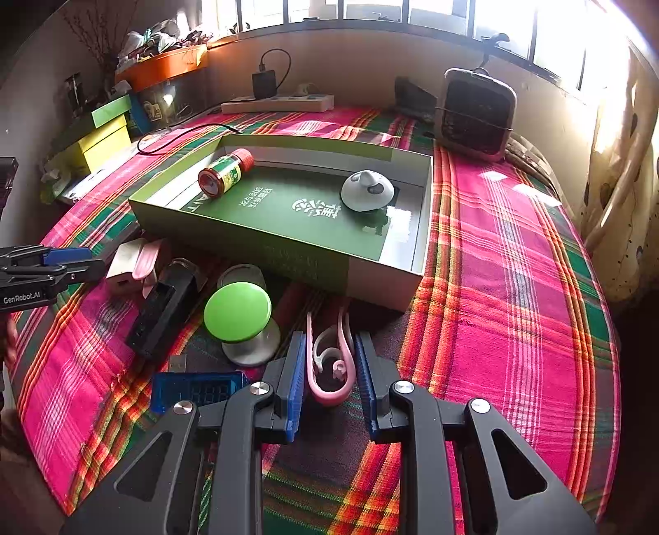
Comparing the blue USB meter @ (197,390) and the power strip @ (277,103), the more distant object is the power strip.
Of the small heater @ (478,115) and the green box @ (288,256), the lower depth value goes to the green box.
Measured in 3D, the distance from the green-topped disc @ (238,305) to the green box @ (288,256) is 4.3 cm.
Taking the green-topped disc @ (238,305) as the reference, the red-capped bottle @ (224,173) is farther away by 9.0 cm.
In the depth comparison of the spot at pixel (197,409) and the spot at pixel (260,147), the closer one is the spot at pixel (197,409).
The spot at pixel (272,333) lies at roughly 13.4 cm from the camera.
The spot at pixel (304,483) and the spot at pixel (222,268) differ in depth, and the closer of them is the spot at pixel (304,483).
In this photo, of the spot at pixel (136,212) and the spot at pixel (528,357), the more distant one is the spot at pixel (136,212).
